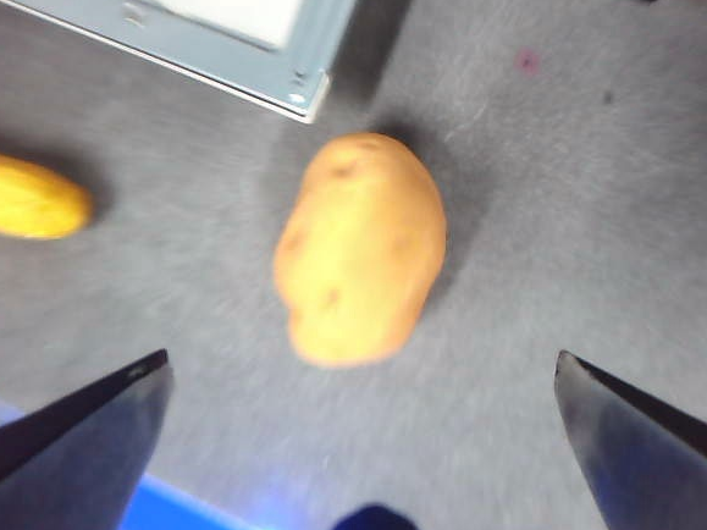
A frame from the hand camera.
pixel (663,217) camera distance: 9.1 inches
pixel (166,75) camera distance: 10.7 inches
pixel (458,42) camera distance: 9.6 inches
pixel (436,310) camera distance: 9.9 inches
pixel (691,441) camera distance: 3.5 inches
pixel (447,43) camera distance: 9.6 inches
